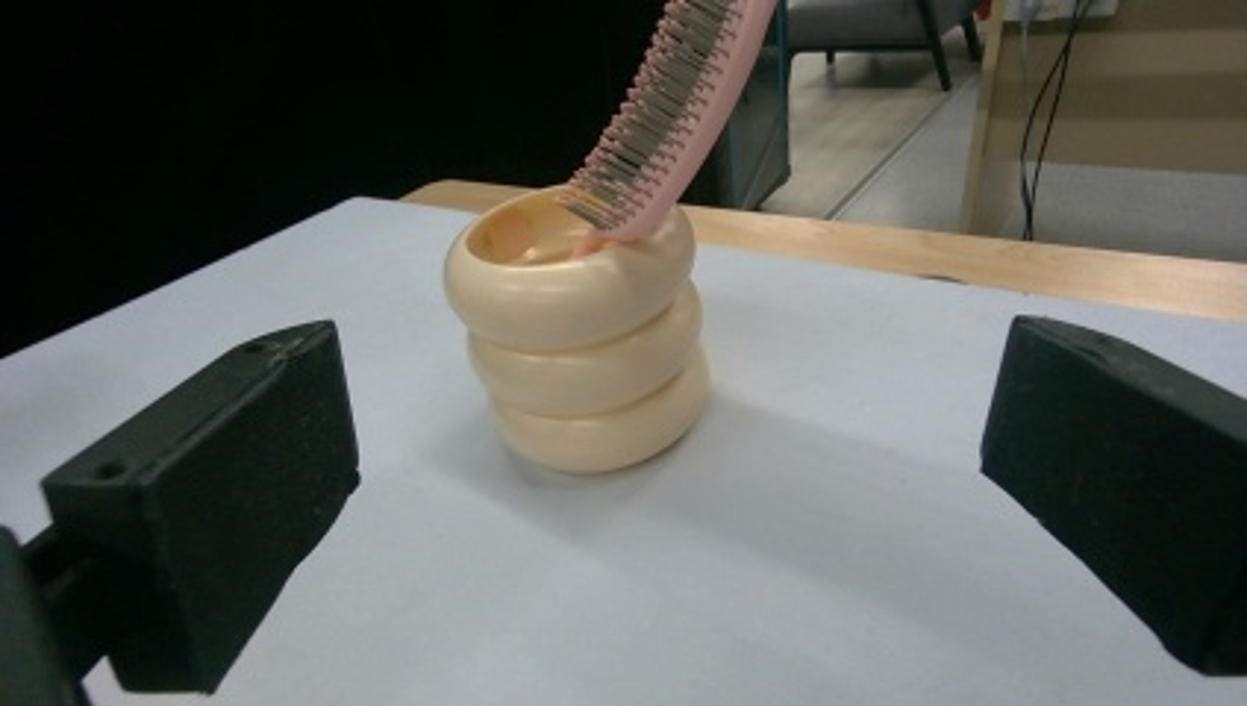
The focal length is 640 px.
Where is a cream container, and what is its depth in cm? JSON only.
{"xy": [583, 325], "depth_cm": 23.1}
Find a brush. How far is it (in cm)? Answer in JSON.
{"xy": [642, 163], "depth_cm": 20.5}
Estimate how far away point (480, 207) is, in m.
0.623
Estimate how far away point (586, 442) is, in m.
0.263
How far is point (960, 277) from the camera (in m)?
0.388
